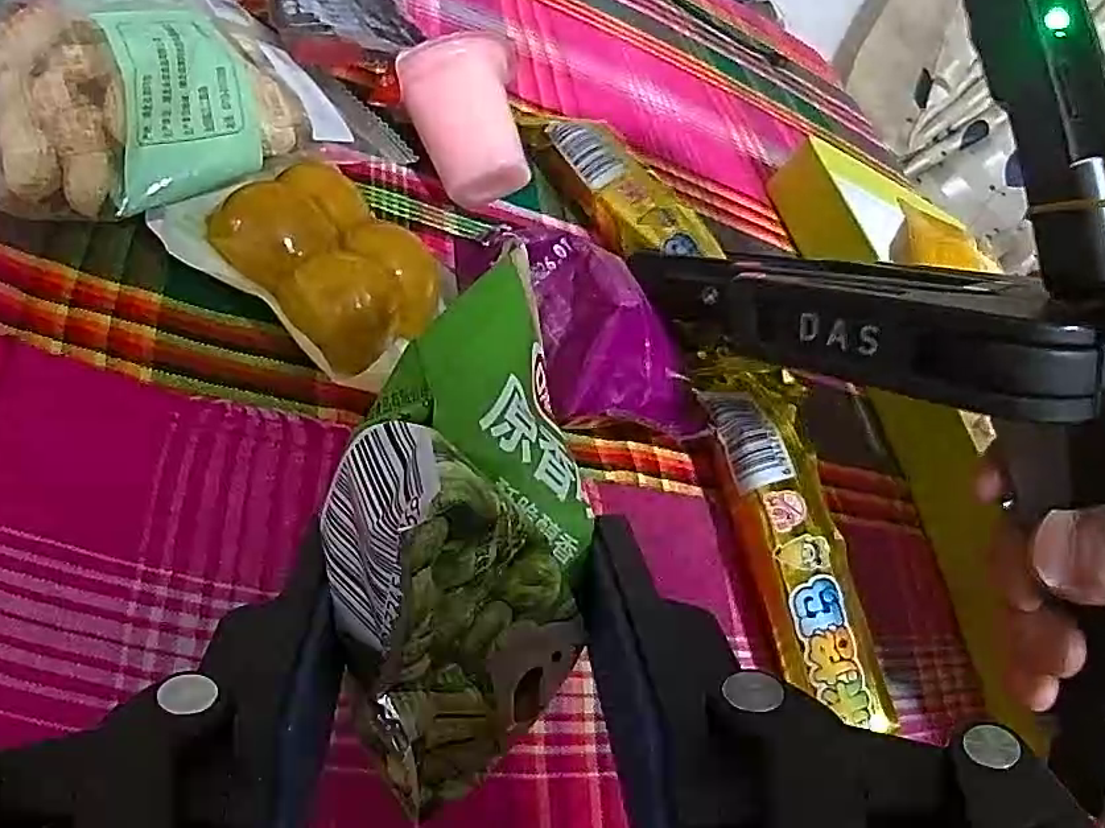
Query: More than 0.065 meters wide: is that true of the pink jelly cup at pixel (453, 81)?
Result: no
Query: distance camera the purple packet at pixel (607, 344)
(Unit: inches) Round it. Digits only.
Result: 7
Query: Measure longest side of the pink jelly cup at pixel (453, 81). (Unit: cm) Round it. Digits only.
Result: 5
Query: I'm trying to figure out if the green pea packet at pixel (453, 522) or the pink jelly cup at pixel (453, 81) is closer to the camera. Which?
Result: green pea packet
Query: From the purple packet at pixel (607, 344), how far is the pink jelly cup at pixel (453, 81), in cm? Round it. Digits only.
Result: 10
